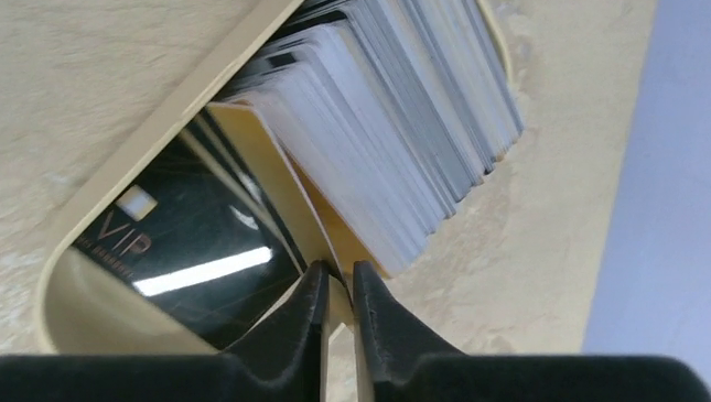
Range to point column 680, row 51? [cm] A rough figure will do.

It's about 32 centimetres away.

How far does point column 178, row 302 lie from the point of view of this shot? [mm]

Roughly 188 millimetres from the viewpoint.

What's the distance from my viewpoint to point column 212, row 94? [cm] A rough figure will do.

Somewhere near 15 centimetres.

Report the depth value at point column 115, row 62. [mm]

163 millimetres.

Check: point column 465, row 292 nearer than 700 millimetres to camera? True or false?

True.

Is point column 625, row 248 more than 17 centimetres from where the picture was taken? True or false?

True.

